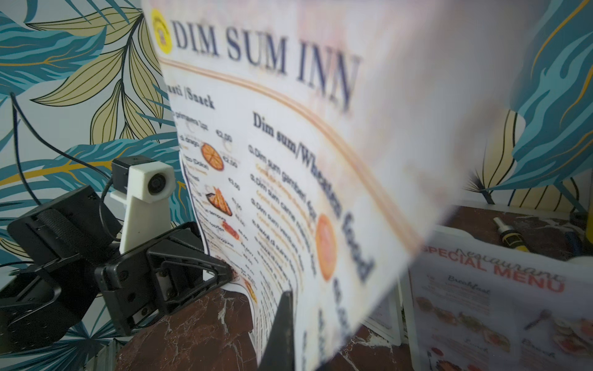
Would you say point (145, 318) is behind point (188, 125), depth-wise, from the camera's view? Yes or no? yes
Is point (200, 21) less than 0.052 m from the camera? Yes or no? no
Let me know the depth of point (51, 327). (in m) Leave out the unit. 0.217
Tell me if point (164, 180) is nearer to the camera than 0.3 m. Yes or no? yes
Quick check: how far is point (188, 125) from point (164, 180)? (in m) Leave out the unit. 0.106
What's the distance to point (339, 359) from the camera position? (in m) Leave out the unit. 0.327
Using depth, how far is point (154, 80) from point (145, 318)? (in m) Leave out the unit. 0.645
